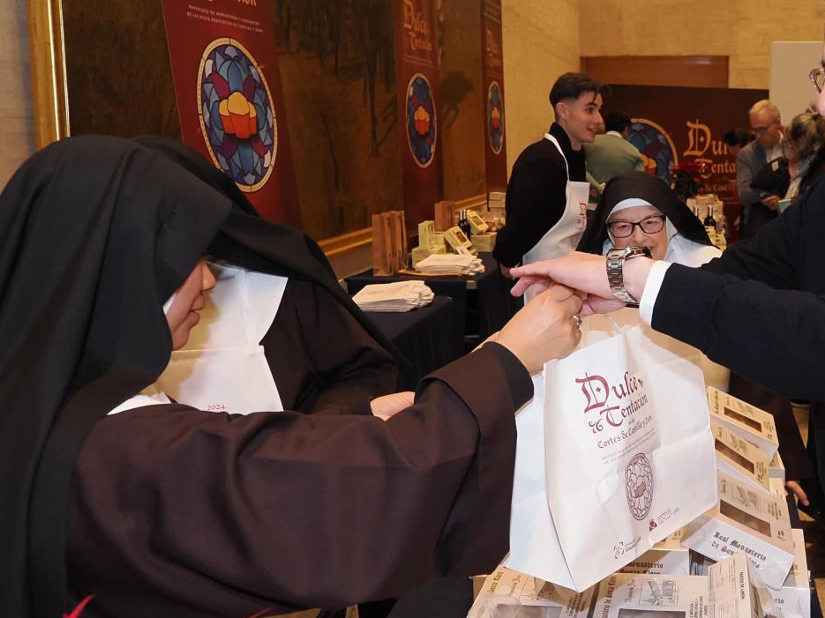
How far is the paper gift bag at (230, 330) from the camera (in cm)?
197.7
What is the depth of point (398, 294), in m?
4.84
